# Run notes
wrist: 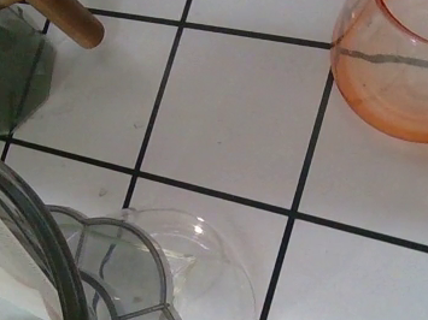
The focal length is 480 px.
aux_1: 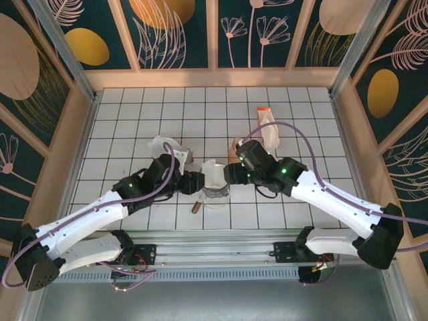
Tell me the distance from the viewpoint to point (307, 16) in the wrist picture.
It's 0.29 metres away.

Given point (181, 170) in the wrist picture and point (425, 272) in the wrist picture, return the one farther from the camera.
It would be point (181, 170) in the wrist picture.

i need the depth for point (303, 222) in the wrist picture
Close to 0.26 metres.

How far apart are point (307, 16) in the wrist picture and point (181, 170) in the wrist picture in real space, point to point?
About 0.12 metres, straight-line.

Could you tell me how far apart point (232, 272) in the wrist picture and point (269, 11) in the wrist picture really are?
Best guess: 0.16 metres.

